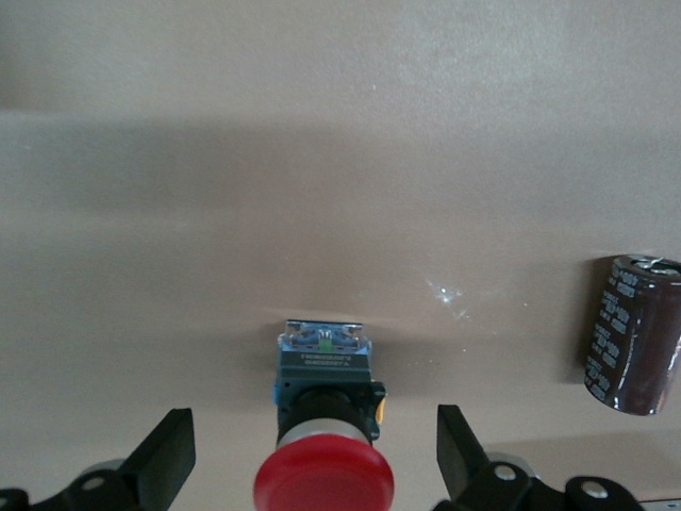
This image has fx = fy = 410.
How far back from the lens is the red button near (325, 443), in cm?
It's about 10.6cm away.
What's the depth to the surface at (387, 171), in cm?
I'd say 15.5cm.
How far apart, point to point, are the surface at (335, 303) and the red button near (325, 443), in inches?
About 2.9in, straight-line.
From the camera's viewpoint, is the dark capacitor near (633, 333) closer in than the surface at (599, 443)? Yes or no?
Yes.
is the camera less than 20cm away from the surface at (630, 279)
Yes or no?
Yes.
